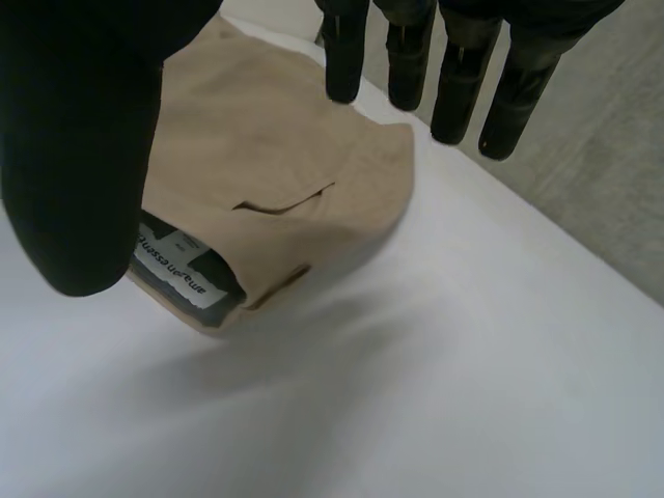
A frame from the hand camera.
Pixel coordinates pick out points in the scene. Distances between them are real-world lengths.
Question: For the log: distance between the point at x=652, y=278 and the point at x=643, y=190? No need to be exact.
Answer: 115mm

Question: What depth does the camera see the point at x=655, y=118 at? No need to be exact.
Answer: 507mm

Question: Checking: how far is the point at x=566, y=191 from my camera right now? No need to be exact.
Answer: 587mm

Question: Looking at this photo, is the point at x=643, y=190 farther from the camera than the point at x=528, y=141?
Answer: no

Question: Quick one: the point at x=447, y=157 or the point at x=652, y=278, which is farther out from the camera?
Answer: the point at x=447, y=157

